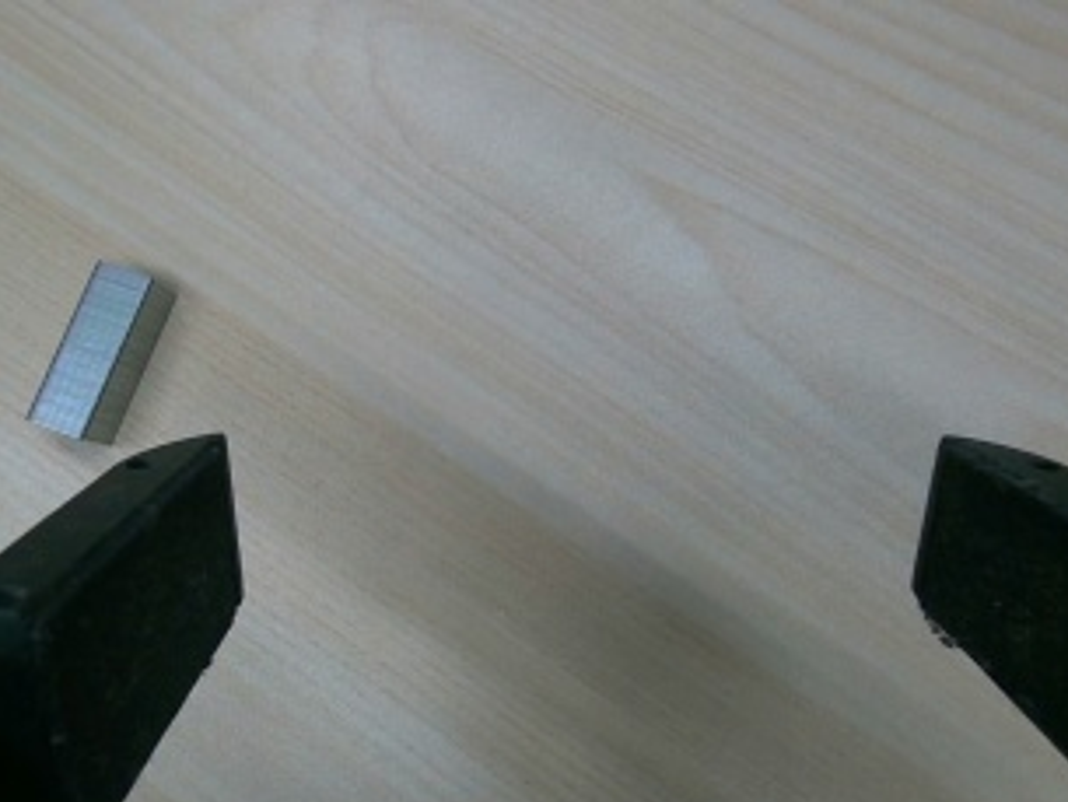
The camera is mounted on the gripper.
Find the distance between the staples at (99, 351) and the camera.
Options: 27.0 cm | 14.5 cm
14.5 cm

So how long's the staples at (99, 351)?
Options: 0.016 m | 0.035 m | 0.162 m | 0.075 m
0.035 m

